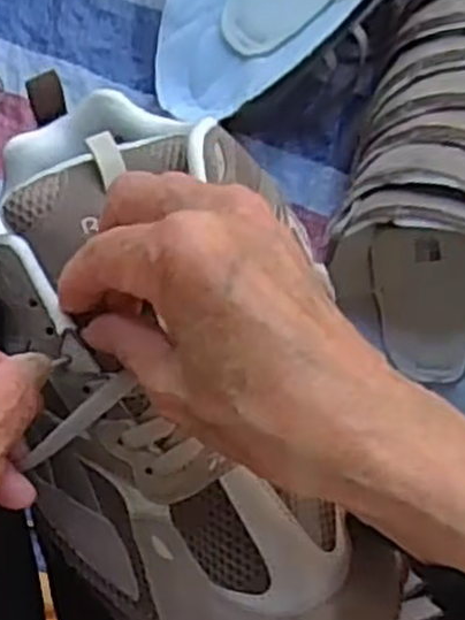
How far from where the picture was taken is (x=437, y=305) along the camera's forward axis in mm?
799

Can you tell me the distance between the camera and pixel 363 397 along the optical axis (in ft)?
0.844

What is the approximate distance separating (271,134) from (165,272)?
24.90 inches

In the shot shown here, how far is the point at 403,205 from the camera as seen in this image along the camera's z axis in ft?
2.344

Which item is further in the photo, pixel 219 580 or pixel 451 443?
pixel 219 580

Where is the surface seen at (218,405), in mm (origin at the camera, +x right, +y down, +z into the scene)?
(-4, 29, 259)

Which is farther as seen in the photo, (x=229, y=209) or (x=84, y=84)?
(x=84, y=84)

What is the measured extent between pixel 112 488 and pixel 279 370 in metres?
0.121

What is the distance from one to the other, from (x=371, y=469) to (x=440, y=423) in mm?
30

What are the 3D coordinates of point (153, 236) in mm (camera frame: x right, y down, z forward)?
(-24, -21, 263)

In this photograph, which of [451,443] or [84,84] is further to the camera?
[84,84]

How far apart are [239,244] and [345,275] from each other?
0.565 m

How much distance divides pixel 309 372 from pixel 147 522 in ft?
0.397

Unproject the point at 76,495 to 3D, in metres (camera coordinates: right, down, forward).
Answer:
(-0.066, 0.079, 0.352)

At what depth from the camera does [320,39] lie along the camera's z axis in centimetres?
80.3

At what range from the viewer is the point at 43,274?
335 millimetres

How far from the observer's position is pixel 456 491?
25.1cm

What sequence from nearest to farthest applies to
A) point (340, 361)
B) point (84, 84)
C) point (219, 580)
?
point (340, 361) < point (219, 580) < point (84, 84)

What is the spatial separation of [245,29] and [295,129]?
3.99 inches

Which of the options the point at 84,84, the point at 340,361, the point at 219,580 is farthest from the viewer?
the point at 84,84

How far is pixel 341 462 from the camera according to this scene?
0.827 feet

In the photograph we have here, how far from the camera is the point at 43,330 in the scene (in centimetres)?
33.6

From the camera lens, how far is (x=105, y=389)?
0.331m
